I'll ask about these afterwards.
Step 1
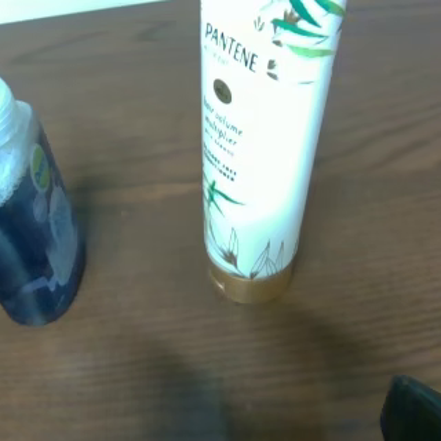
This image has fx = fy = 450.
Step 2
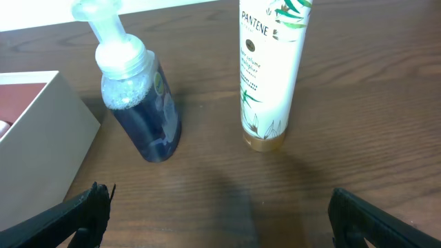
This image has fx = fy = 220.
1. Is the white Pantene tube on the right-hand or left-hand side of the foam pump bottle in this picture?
Right
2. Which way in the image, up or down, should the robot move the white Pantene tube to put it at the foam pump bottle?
Down
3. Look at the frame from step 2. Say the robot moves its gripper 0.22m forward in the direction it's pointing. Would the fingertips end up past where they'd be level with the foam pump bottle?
Yes
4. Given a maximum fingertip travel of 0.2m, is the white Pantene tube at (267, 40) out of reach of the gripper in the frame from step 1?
No
